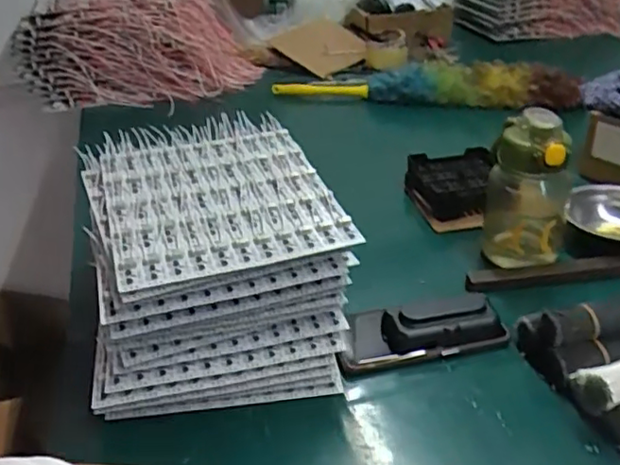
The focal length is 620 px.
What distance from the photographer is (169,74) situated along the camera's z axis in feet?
3.925

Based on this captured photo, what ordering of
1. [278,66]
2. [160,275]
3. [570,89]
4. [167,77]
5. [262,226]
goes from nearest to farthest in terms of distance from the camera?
[160,275], [262,226], [570,89], [167,77], [278,66]

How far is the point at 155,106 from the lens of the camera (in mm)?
1175

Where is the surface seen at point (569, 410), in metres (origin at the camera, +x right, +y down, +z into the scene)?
(0.218, 0.150, 0.510)

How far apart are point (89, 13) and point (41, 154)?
35.1 cm

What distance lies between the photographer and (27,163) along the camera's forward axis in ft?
4.452

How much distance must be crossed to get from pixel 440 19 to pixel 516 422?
97.0 cm

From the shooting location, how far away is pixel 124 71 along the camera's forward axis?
46.17 inches

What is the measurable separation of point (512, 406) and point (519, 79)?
71.0cm

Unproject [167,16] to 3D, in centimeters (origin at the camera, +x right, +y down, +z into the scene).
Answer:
(-27.1, -41.3, 119.0)

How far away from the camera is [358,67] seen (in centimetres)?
130.6

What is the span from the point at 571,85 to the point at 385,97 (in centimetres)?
31.9

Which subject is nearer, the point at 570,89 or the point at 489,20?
the point at 570,89

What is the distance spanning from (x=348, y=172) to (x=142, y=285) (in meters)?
0.886

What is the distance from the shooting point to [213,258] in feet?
1.642

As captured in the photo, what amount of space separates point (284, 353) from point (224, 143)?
248 millimetres

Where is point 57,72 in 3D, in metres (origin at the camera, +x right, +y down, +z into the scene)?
(-0.469, -0.297, 1.165)

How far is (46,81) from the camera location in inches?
46.40

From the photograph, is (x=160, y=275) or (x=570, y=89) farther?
(x=570, y=89)

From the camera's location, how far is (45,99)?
1.186 metres

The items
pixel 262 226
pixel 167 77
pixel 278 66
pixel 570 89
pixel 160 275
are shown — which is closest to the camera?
pixel 160 275

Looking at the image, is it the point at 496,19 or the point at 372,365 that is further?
the point at 496,19

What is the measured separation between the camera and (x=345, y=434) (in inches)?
19.47
